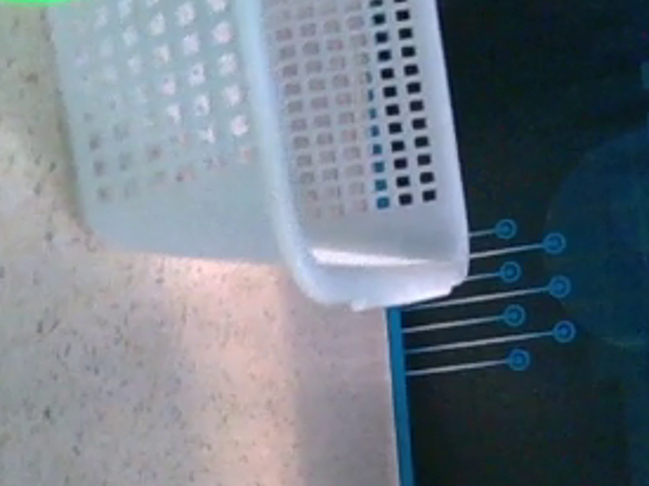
> How far away from the viewer does the spot at pixel 532,142 sit? (Unit: millimetres)
It's 772 mm away.
> How far off is the spot at pixel 322,312 from whoever took this picture? (Unit: millimetres)
I'd say 595 mm.
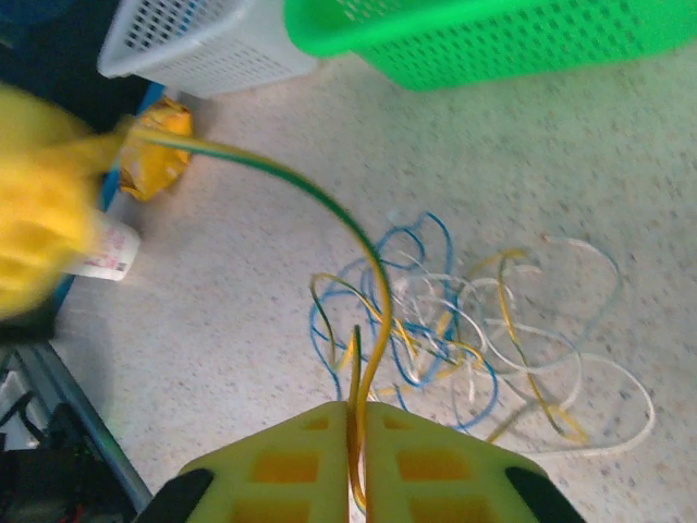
> How far away from the viewer does the spot at pixel 547,129 sit? (Unit: millimetres)
It's 248 mm away.
> How far off is the spot at pixel 418,74 from whoever took this picture? (Unit: millimetres)
I'd say 278 mm.
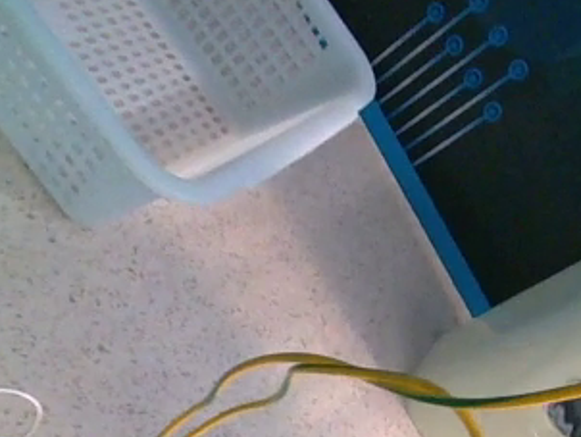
> How far away from the viewer does the spot at pixel 353,51 sit? (Unit: millimetres)
It's 543 mm away.
> How far off is the spot at pixel 168,74 from whoever took this picture? (Unit: millimetres)
I'd say 553 mm.
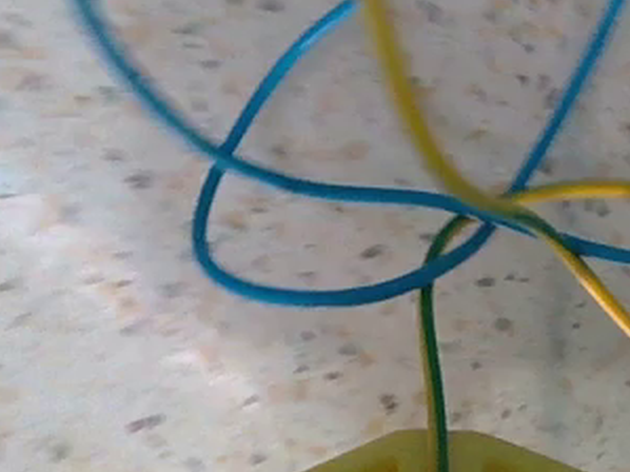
> How far away from the viewer does the spot at pixel 479,102 sit? (Unit: millimetres)
It's 109 mm away.
> How far off is the spot at pixel 559,378 from whoever took this picture? (Unit: millimetres)
I'd say 115 mm.
